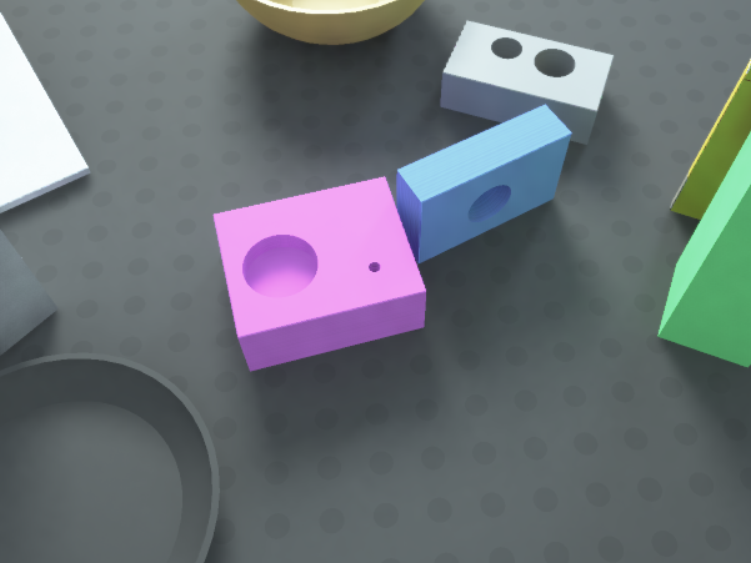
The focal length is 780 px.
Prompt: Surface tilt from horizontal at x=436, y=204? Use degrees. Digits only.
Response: 89

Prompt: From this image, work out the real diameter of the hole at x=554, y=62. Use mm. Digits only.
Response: 24

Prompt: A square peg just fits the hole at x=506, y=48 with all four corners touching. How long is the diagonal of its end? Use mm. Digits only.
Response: 18

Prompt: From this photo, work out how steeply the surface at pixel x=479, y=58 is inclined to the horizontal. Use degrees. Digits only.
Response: 0

